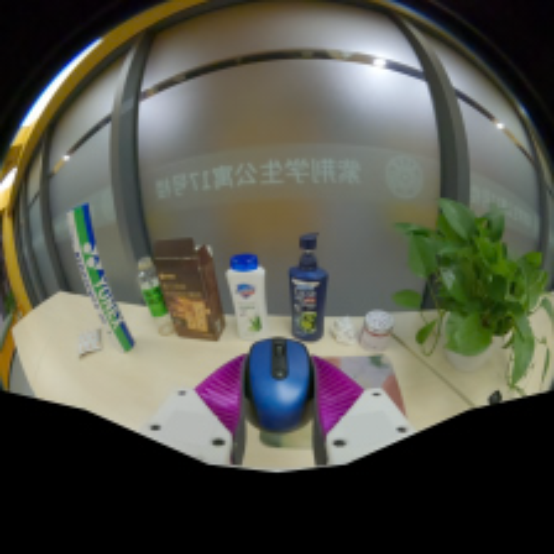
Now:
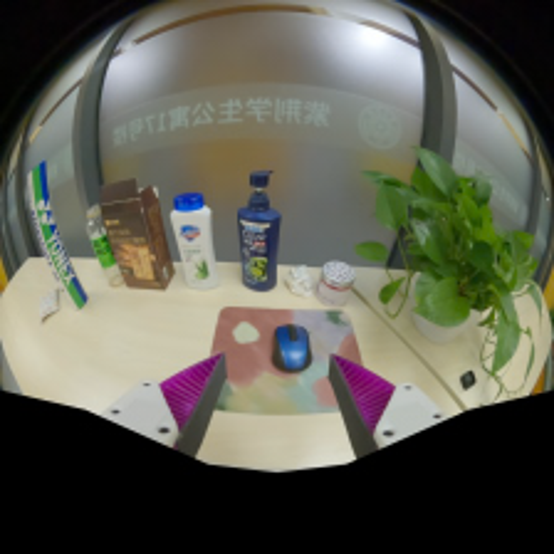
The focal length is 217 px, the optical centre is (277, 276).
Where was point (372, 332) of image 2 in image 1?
[410, 371]
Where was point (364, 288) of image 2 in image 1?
[402, 332]
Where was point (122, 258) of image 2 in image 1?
[175, 309]
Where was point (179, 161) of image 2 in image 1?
[225, 220]
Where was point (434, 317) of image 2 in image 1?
[461, 349]
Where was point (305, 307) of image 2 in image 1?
[350, 354]
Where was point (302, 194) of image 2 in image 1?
[341, 249]
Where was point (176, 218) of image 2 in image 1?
[233, 277]
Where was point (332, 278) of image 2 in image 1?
[374, 326]
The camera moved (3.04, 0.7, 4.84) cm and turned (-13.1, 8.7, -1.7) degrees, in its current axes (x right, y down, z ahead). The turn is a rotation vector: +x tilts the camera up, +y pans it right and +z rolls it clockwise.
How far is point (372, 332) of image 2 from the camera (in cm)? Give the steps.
Same point in image 1: (410, 371)
Lens distortion: too large to triangulate
Estimated depth ≈ 38.6 cm
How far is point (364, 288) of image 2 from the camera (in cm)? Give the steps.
Same point in image 1: (402, 332)
Lens distortion: too large to triangulate
Estimated depth ≈ 48.7 cm
